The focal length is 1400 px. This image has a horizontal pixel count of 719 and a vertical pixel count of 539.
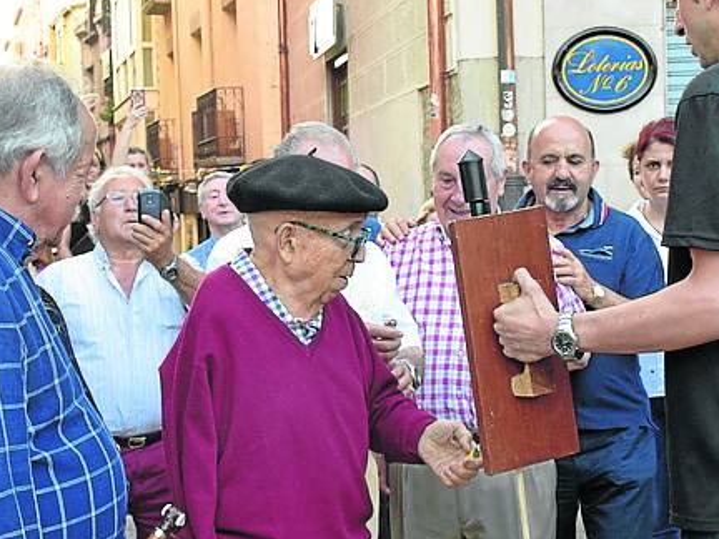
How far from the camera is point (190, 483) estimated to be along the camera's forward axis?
343 cm

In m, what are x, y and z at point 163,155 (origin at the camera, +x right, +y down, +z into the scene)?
(-4.40, -2.57, 31.49)

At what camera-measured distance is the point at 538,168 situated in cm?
536

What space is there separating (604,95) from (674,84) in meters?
0.59

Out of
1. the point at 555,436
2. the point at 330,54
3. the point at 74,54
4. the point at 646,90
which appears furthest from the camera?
the point at 74,54

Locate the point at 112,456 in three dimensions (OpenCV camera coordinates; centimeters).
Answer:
(-50, 38, 284)

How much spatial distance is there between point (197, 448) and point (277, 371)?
0.89 ft

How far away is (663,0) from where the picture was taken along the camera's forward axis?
10519 millimetres

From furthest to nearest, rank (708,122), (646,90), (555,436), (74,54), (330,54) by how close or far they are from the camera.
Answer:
(74,54) > (330,54) > (646,90) > (555,436) > (708,122)

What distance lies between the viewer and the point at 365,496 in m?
3.62

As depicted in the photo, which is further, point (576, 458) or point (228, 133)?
point (228, 133)

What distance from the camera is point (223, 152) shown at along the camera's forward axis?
75.9 ft

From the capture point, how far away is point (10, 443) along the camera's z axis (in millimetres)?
2530

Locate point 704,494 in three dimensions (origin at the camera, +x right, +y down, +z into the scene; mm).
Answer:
(706, 461, 2880)

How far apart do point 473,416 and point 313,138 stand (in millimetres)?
1275

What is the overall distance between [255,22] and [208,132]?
302 centimetres

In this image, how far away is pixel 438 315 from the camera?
4.85m

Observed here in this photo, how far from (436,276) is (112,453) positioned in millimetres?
2237

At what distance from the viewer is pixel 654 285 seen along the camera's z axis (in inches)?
204

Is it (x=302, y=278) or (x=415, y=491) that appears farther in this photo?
(x=415, y=491)

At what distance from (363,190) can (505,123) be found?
23.3 feet

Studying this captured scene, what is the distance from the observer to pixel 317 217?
354 centimetres

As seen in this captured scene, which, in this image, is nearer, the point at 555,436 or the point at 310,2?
the point at 555,436
